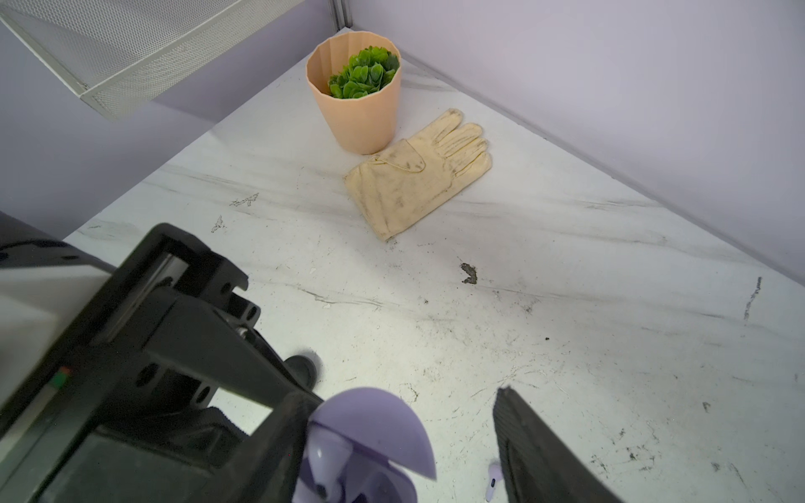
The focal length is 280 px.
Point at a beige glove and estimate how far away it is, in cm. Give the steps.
Position in the image: (406, 180)
Opposite edges: (361, 210), (479, 137)
Apparent size = √((479 − 361)² + (210 − 137)²) = 139 px
Real size ≈ 23.5 cm
Depth = focal length × real size ÷ apparent size = 280 × 23.5 ÷ 139 = 47.3 cm
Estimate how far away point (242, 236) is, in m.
0.440
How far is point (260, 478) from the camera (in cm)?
6.5
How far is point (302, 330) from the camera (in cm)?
38.0
